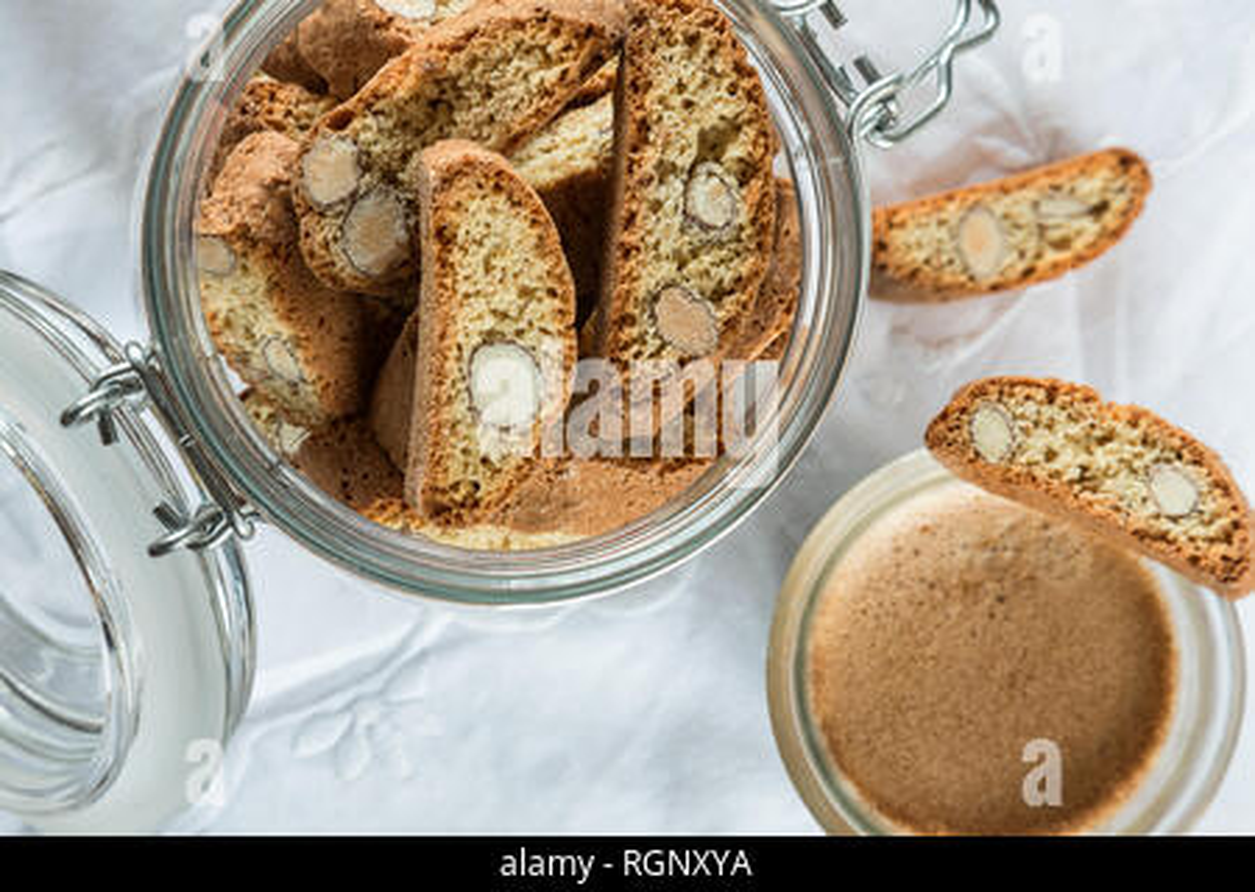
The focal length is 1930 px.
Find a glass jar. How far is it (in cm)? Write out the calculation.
Location: (1164, 776)
Opposite edges: (773, 625), (1236, 726)
Span in the image = √((1236 - 773)² + (726 - 625)²) = 474 px
Physical span ≈ 7.7 cm
Depth = focal length × physical span / span in the image = 1930 × 7.7 / 474 = 31.4 cm
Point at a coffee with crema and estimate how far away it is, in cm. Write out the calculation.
Location: (988, 670)
Opposite edges: (812, 623), (1169, 720)
Span in the image = √((1169 - 812)² + (720 - 623)²) = 370 px
Physical span ≈ 6.1 cm
Depth = focal length × physical span / span in the image = 1930 × 6.1 / 370 = 31.8 cm
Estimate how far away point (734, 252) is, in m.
0.25
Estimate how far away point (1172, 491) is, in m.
0.30
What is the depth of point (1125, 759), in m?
0.32
